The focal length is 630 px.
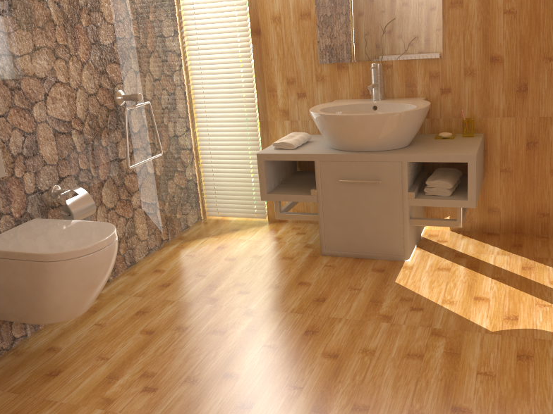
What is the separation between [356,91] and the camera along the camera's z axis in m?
3.56

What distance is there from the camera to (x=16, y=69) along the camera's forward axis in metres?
2.63

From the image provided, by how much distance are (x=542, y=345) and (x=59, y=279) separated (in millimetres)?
1832

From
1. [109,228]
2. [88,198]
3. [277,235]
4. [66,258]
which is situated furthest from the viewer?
[277,235]

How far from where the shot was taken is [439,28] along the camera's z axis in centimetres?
329

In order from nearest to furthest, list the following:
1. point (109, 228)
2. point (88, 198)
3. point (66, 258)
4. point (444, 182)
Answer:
point (66, 258) → point (109, 228) → point (88, 198) → point (444, 182)

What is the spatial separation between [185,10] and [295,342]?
2.27 meters

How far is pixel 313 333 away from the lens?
8.55 feet

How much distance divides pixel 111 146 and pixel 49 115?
1.51ft

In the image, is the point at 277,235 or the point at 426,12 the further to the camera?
the point at 277,235

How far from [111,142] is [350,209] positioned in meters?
1.28

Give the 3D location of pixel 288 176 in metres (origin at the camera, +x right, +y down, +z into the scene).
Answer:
(0.07, -0.18, 3.71)

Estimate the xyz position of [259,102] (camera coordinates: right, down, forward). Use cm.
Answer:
(-10, -64, 381)

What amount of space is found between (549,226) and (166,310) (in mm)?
2094

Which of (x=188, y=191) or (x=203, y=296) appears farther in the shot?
(x=188, y=191)

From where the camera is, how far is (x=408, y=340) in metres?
2.49

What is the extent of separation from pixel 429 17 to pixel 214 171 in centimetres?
164

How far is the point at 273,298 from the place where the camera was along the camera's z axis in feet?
9.68

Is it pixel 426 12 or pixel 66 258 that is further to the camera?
pixel 426 12

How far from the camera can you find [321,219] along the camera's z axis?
334 cm

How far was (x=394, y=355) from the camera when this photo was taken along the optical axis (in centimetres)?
239

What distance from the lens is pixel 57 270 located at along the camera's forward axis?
2.32m

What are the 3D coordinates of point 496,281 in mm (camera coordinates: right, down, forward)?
(1031, 349, 2925)
